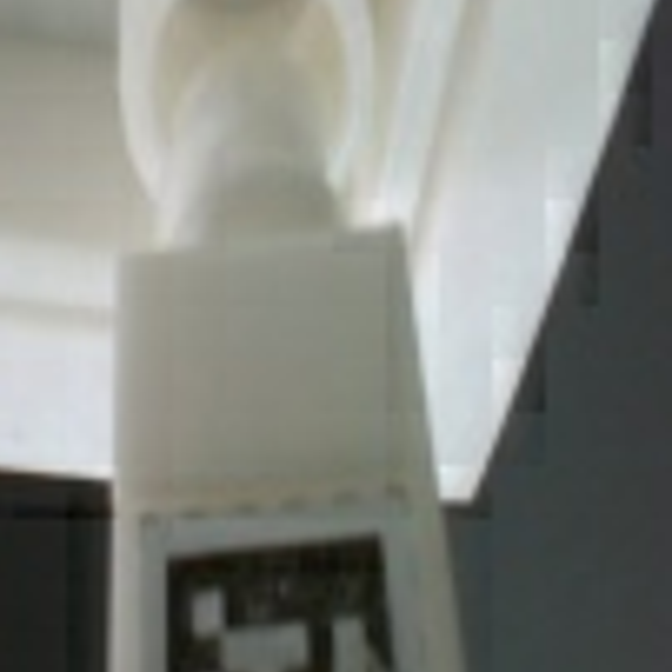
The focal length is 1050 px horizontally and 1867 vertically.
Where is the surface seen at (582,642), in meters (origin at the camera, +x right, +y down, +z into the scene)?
(0.059, 0.042, 0.262)

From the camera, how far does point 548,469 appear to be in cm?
23.0

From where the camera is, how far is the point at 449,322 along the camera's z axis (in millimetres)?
164

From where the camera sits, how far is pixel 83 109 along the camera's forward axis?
15.7 centimetres

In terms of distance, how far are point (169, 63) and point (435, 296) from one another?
0.065 meters

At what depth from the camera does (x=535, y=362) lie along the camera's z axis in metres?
0.214

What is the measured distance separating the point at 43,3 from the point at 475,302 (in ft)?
0.233

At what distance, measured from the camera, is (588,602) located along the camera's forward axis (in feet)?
0.836

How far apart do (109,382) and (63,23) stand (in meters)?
0.033

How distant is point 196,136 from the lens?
4.04 inches

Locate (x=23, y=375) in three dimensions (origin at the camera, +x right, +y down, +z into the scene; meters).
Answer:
(-0.046, 0.003, 0.153)

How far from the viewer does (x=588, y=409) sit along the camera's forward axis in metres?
0.222

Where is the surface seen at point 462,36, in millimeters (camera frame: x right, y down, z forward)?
(16, -22, 140)

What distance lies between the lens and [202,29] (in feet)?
0.356

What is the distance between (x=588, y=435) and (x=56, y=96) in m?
0.122

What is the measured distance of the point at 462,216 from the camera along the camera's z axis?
0.507ft

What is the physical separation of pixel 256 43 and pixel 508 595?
157 mm
